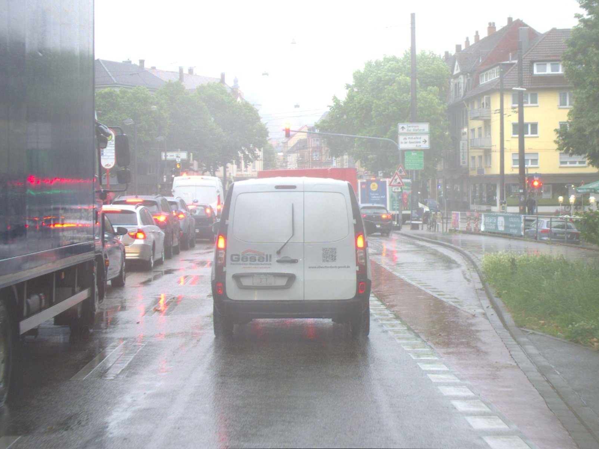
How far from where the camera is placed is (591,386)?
10.5 m

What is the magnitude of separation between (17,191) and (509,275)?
618 inches

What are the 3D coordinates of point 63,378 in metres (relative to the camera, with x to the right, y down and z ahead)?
(-1.23, 0.80, 6.70)

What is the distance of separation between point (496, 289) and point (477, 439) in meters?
14.1

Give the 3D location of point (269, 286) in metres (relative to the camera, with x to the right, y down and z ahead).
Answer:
(-0.31, 0.65, 13.43)

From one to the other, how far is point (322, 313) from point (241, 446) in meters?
1.62

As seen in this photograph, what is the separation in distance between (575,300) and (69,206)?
33.5 feet

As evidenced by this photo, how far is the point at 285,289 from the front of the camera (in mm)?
13468

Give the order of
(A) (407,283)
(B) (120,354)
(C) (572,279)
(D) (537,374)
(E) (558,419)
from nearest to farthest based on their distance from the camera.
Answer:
1. (B) (120,354)
2. (E) (558,419)
3. (D) (537,374)
4. (C) (572,279)
5. (A) (407,283)

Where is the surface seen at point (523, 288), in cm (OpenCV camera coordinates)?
(332, 94, 1896)

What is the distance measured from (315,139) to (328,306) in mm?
1739

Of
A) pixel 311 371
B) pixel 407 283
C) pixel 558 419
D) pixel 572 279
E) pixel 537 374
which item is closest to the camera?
pixel 558 419

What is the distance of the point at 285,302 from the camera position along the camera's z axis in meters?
13.5

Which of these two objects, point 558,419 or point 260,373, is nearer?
point 558,419

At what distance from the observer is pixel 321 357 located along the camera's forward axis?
1340 cm

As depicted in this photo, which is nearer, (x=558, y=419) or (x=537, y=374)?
(x=558, y=419)

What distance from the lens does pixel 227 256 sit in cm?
1353

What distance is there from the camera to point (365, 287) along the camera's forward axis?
13407mm

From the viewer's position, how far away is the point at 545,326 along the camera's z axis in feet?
49.8

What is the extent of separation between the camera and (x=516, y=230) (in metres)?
47.8

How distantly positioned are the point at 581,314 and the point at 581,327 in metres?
0.17

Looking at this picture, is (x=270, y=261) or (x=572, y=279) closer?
(x=270, y=261)

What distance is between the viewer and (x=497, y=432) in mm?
8582
